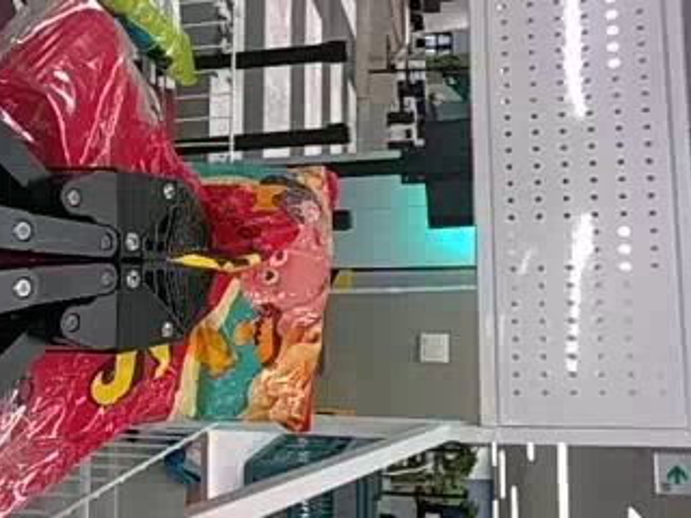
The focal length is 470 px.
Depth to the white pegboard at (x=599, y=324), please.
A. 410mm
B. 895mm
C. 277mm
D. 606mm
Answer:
A
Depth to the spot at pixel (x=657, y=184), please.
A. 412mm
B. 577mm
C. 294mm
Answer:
A
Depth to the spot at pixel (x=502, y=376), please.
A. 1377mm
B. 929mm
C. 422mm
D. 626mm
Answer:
C
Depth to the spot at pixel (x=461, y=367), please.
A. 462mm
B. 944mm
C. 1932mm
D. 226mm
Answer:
C
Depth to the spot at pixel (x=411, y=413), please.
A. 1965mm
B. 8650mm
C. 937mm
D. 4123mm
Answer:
A
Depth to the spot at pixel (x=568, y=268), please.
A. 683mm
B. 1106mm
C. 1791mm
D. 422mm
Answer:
D
